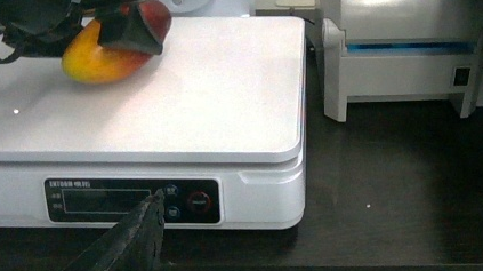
After going 0.1 metres forward, am I still short of the mango near (103,60)? yes
Is the checkout near (410,164) within a radius of 0.18 metres around the gripper fingertips? no
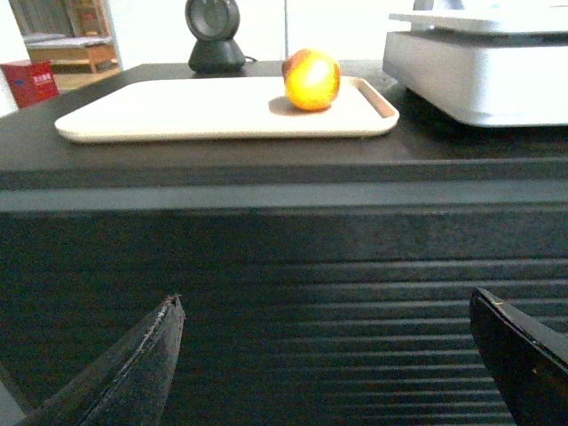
After going 0.52 metres forward, am I still short of the mango? no
